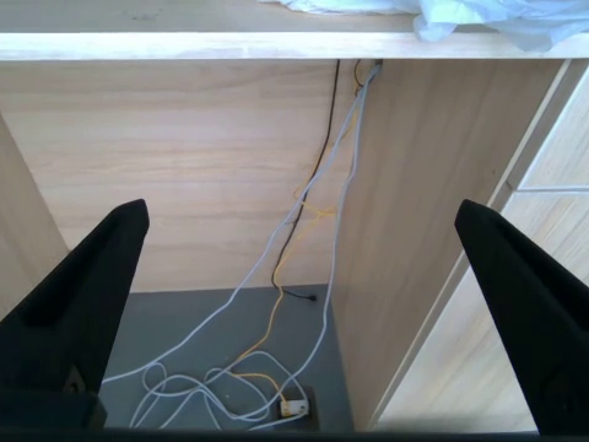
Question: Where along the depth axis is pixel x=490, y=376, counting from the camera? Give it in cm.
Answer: 62.3 centimetres

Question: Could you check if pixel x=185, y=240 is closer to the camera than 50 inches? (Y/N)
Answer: Y

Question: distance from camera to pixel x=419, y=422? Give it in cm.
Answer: 76.0 centimetres

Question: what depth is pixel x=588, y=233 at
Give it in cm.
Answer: 39.7 centimetres

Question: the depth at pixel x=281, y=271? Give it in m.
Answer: 1.109 metres

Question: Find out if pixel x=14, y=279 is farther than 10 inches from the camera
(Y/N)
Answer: Y

